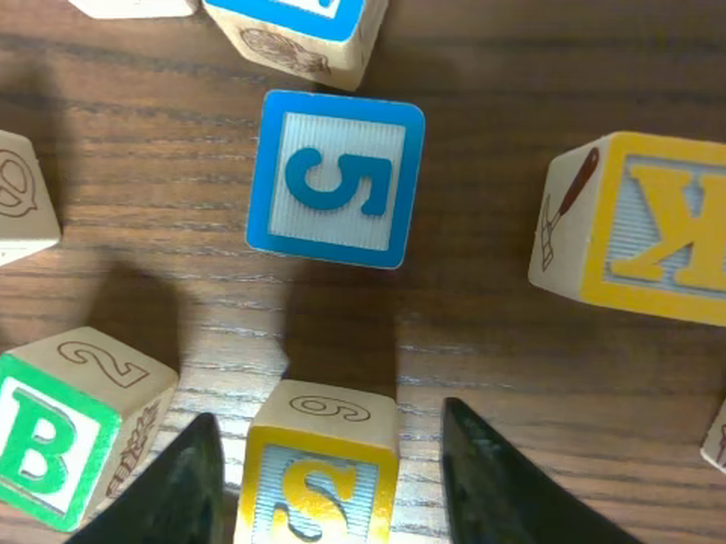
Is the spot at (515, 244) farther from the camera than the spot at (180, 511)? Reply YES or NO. YES.
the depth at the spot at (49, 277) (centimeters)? 12.4
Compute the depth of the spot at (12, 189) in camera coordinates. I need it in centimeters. 10.9
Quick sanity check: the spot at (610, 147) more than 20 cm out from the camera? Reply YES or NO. NO.
